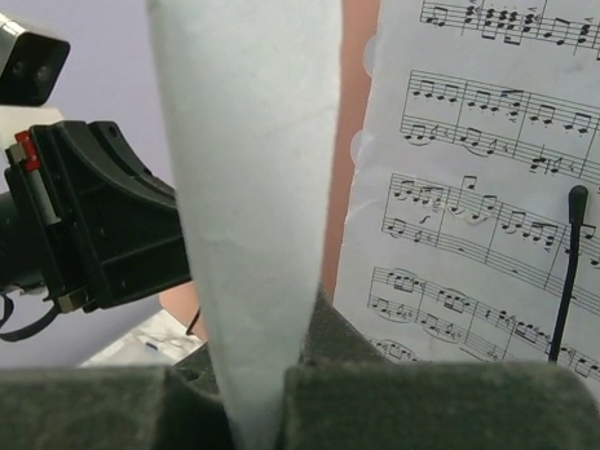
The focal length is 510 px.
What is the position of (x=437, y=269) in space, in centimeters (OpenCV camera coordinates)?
(5.7, 1.8, 20.9)

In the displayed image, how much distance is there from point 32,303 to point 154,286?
70.6cm

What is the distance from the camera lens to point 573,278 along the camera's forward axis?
0.551 feet

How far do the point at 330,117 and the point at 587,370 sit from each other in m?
0.165

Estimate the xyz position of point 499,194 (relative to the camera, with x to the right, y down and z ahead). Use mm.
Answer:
(74, -11, 185)

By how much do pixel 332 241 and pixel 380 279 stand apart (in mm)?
47

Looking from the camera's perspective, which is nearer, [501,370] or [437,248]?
[501,370]

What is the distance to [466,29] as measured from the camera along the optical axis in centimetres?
17.1

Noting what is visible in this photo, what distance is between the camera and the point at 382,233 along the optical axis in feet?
0.706

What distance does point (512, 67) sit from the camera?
0.167 metres

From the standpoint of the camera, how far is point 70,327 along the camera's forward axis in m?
0.936

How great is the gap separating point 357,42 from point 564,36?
8.9 centimetres

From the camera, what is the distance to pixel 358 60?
223 mm

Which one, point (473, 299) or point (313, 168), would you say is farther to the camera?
point (473, 299)

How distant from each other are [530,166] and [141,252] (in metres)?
0.194

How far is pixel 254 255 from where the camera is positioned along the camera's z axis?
0.066m

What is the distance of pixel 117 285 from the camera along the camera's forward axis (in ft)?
0.882

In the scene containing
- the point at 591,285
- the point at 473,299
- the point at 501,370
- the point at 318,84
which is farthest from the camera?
the point at 473,299

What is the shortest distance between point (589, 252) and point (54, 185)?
24.3 cm

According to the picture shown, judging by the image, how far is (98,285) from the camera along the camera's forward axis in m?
0.267

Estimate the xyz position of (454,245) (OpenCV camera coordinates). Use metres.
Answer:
(0.062, 0.008, 0.202)

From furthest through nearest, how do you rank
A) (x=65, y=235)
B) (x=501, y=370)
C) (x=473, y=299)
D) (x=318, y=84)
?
(x=65, y=235) > (x=473, y=299) > (x=318, y=84) > (x=501, y=370)

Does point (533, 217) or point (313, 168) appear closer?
point (313, 168)
